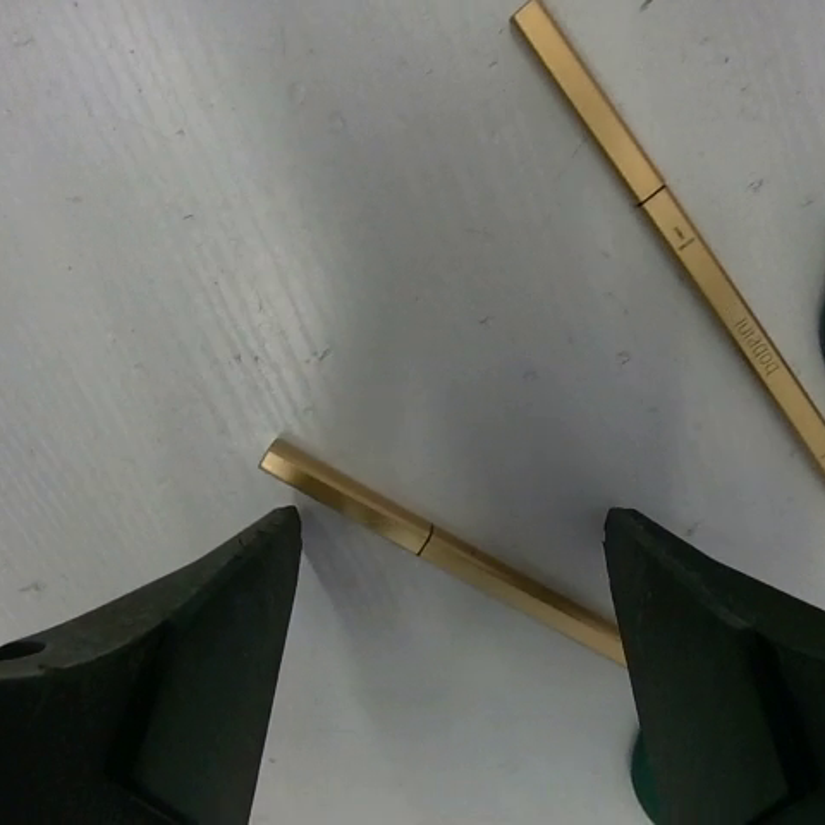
remaining gripper advance to the gold tube at column 712, row 284 = 24 mm
the gold tube at column 712, row 284 L-R distance from jaws = right: 51 mm
